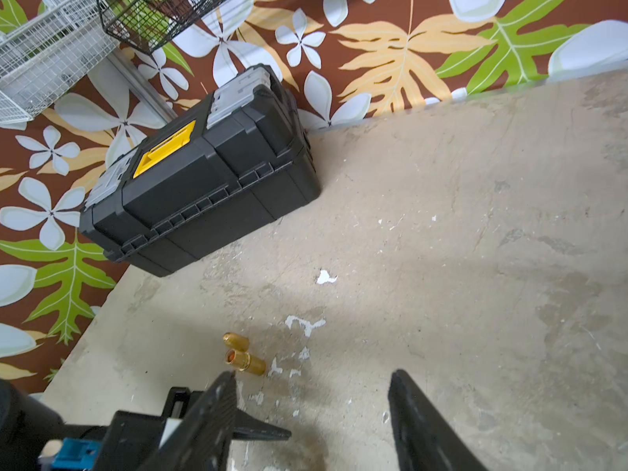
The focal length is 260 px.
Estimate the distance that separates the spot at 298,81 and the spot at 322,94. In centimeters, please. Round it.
6
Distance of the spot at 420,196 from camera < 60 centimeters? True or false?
True
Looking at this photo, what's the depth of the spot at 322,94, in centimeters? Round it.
57
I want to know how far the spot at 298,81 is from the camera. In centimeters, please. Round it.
56
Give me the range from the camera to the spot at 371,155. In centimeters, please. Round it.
48
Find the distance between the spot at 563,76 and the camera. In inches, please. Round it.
16
